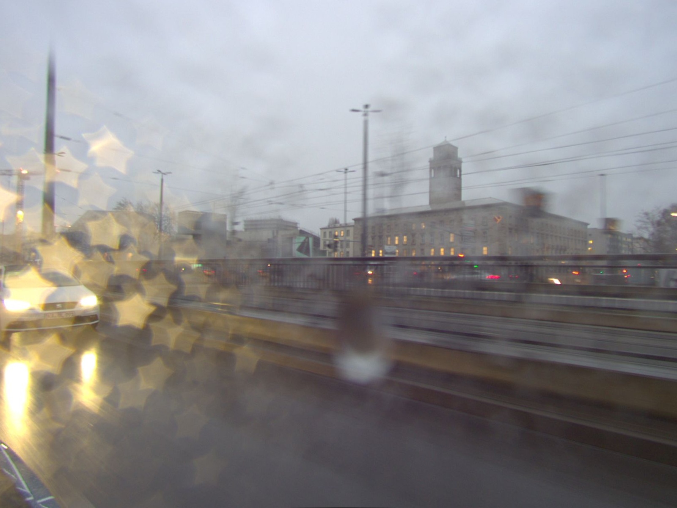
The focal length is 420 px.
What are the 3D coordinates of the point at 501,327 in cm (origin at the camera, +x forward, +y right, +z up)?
(1008, 392, -172)

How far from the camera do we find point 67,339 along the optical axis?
30.8 feet

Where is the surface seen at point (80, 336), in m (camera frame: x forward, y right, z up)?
(9.50, -5.73, -1.79)

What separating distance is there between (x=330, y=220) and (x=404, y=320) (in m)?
21.4

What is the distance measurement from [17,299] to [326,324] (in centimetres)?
828

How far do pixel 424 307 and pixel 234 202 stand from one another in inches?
506

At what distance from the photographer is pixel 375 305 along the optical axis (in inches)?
507

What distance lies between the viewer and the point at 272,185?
29452 mm

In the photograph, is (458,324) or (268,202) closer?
(458,324)

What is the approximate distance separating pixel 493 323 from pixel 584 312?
202 centimetres

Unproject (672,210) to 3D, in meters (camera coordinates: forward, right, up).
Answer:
(34.78, 27.96, 3.54)

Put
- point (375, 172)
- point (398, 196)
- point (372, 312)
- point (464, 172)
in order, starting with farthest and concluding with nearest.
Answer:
point (464, 172), point (375, 172), point (398, 196), point (372, 312)

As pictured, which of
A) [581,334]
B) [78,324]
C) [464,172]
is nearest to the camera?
[581,334]

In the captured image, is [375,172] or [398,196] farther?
[375,172]

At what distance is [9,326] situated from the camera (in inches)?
355

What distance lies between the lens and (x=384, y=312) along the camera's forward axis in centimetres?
1244

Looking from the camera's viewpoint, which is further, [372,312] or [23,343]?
[372,312]

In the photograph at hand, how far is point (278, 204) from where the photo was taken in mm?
30002

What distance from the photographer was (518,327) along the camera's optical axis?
9818 millimetres

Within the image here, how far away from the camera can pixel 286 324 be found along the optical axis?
15636 mm

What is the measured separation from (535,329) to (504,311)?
81 cm

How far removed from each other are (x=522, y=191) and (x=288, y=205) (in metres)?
20.2

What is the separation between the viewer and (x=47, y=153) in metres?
20.2
